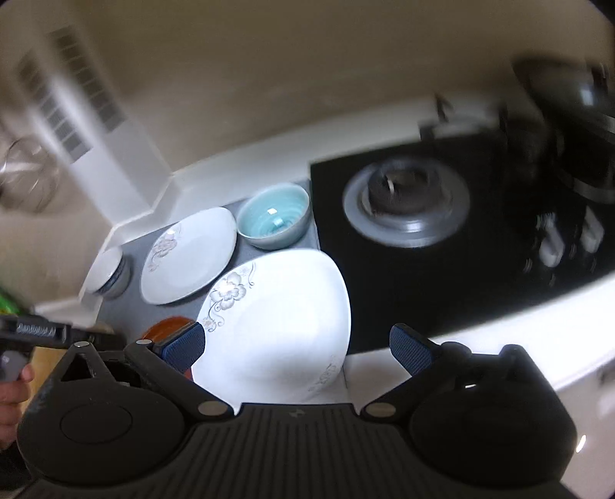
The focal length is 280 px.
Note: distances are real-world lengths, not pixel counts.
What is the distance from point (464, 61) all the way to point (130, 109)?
75.9 centimetres

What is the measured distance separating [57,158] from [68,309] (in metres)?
0.355

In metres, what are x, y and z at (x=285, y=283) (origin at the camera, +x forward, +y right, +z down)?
(0.380, -0.017, 0.032)

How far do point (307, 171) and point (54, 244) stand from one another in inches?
22.11

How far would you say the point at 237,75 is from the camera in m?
0.501

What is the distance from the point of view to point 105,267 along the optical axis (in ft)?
1.674

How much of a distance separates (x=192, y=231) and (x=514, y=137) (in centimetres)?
63.1

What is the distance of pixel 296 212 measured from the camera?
1.553ft

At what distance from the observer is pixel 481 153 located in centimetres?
43.0

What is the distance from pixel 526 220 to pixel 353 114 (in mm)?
412

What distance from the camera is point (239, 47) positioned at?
45.0 centimetres

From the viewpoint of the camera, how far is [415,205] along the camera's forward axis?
0.373m

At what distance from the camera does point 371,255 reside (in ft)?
1.258

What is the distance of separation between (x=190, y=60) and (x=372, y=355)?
24.36 inches

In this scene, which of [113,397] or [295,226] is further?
[295,226]

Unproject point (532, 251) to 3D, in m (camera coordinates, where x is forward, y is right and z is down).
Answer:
(0.294, 0.314, -0.010)

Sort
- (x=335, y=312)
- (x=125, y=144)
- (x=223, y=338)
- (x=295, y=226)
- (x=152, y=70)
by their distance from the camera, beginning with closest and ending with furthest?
1. (x=335, y=312)
2. (x=223, y=338)
3. (x=295, y=226)
4. (x=152, y=70)
5. (x=125, y=144)

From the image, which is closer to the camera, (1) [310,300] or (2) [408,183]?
(1) [310,300]

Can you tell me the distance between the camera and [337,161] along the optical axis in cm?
54.8

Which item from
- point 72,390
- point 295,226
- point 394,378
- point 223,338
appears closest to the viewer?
point 72,390

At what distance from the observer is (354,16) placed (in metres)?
0.397

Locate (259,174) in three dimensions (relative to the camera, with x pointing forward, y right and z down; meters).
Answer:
(0.617, -0.085, -0.185)
